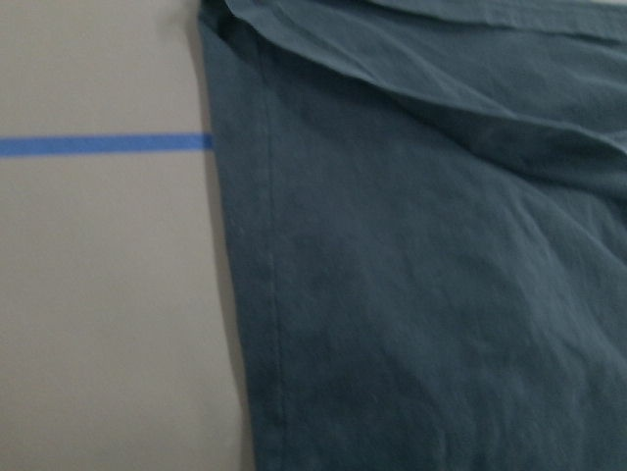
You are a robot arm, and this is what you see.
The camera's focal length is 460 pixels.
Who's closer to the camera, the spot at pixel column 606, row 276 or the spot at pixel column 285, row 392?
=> spot at pixel column 285, row 392
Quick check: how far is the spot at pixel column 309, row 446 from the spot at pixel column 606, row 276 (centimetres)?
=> 19.3
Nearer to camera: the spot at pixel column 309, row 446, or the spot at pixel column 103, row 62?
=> spot at pixel column 309, row 446
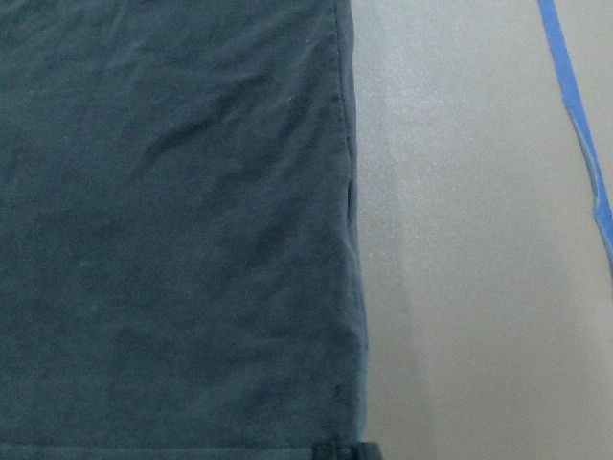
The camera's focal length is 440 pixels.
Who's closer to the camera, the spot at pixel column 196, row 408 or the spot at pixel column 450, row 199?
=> spot at pixel column 196, row 408
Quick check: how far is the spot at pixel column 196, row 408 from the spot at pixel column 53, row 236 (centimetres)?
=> 10.4
